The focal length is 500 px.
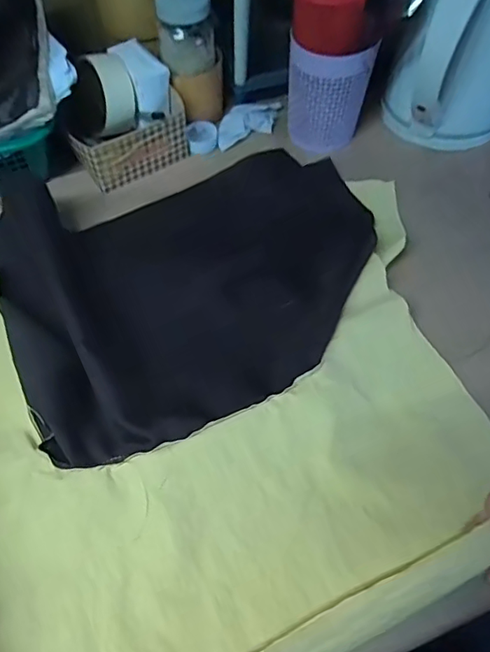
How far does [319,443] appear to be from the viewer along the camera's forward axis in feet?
1.405

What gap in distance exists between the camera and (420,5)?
55.0cm

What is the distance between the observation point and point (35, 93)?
525 mm

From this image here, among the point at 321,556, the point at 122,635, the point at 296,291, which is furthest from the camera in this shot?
the point at 296,291

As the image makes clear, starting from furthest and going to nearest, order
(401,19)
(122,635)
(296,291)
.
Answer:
(401,19)
(296,291)
(122,635)

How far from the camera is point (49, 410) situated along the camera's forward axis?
16.68 inches

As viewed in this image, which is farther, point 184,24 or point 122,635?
point 184,24

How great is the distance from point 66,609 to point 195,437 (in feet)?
0.539

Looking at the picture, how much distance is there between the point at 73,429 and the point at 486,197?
1.664 ft

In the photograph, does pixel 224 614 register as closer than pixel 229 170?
Yes

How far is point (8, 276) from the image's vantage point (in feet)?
1.595

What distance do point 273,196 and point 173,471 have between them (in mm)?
331

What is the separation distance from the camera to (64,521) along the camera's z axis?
0.384 m

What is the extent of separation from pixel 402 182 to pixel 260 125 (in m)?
0.191

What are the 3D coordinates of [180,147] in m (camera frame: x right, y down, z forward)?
(-0.080, -0.213, 0.628)

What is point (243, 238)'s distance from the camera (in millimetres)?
553

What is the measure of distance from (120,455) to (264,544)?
138 mm

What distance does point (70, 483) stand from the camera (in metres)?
0.392

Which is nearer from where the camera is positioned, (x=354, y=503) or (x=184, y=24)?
(x=354, y=503)

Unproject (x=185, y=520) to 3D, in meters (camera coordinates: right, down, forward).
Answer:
(-0.047, 0.156, 0.388)

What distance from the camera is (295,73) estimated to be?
1.934 ft

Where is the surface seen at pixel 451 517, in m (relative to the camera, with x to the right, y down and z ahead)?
(0.166, 0.155, 0.404)

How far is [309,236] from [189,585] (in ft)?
1.152
